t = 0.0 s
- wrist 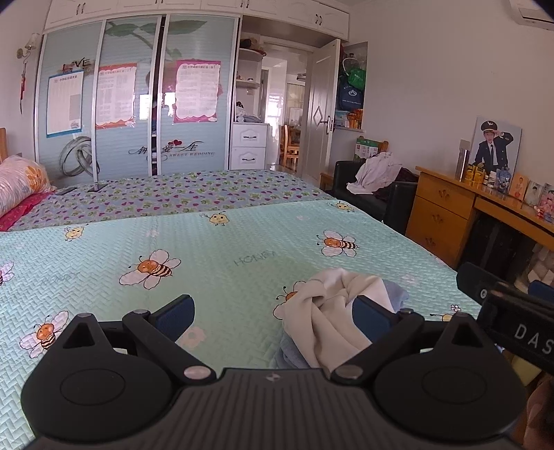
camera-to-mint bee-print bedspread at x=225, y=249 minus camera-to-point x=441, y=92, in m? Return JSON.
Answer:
{"value_m": -0.74}
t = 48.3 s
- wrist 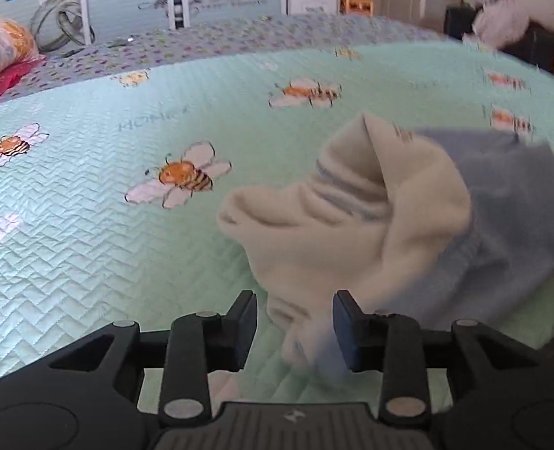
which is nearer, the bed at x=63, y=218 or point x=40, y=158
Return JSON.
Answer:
{"value": "bed at x=63, y=218"}
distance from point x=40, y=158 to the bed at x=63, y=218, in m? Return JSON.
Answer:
{"value_m": 0.20}
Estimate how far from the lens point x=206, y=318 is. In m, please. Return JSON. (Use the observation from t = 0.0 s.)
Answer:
{"value_m": 0.47}
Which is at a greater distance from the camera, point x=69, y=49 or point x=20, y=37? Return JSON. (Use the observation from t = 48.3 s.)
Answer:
{"value": "point x=69, y=49"}
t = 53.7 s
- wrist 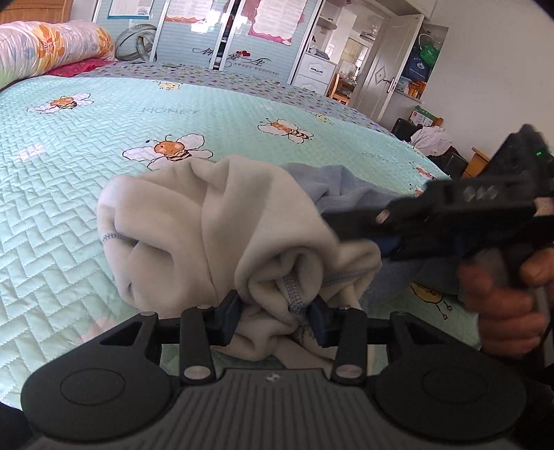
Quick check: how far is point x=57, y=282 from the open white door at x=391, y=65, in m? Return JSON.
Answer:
{"value_m": 3.30}
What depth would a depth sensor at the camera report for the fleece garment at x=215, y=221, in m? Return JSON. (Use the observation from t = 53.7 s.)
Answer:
{"value_m": 0.13}
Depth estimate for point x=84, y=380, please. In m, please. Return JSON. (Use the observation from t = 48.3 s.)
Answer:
{"value_m": 0.06}
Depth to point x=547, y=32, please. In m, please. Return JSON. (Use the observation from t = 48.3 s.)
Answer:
{"value_m": 1.25}
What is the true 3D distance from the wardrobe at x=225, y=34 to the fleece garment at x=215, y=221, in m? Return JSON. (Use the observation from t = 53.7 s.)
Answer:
{"value_m": 2.48}
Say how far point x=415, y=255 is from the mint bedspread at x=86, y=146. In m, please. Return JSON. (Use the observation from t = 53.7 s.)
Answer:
{"value_m": 0.42}
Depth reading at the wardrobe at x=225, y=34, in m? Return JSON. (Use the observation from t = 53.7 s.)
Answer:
{"value_m": 1.79}
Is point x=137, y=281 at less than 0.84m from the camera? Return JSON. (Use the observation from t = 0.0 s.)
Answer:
{"value": true}
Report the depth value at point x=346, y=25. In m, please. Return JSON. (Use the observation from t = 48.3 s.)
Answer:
{"value_m": 1.35}
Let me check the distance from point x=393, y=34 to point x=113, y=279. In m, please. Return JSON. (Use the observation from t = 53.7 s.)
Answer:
{"value_m": 3.60}
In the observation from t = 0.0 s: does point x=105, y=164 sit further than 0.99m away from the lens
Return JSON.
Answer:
{"value": true}
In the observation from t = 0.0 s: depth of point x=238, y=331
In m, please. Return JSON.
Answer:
{"value_m": 0.45}
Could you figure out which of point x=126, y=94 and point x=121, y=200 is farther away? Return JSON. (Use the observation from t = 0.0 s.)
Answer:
{"value": "point x=126, y=94"}
